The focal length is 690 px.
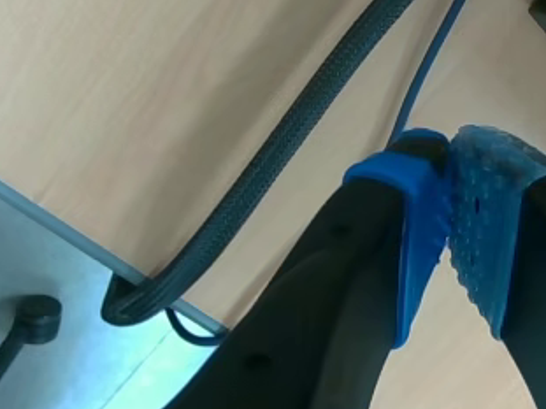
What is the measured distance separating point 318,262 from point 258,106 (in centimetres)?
25.3

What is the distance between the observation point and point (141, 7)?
30.5cm

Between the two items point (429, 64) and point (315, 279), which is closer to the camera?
point (315, 279)

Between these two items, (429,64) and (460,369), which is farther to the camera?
(460,369)

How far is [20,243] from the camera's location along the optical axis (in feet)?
3.658

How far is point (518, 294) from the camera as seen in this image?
10.0cm

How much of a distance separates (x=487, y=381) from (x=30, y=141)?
0.292 metres

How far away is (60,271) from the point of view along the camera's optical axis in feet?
3.747

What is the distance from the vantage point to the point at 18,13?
0.298 m

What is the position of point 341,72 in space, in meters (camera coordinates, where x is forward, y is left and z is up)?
(0.301, -0.030, 0.058)

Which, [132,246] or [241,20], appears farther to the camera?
[132,246]

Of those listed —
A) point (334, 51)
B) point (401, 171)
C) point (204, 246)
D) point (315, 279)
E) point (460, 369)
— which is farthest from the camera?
point (460, 369)

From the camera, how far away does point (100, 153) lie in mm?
327

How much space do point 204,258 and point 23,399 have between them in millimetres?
988

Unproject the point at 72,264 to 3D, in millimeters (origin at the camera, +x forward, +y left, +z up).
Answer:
(1142, 303, -89)

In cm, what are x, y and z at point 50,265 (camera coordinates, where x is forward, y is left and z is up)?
(113.6, 33.5, -9.0)

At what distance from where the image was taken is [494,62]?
0.345m

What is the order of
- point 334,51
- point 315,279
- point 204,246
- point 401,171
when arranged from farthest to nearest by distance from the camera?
1. point 204,246
2. point 334,51
3. point 401,171
4. point 315,279

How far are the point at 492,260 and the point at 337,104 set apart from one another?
238 millimetres

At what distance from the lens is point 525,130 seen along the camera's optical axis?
1.191 ft

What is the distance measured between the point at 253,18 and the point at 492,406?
28.3 cm

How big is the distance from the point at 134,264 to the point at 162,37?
0.362 feet

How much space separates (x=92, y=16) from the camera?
0.303 m
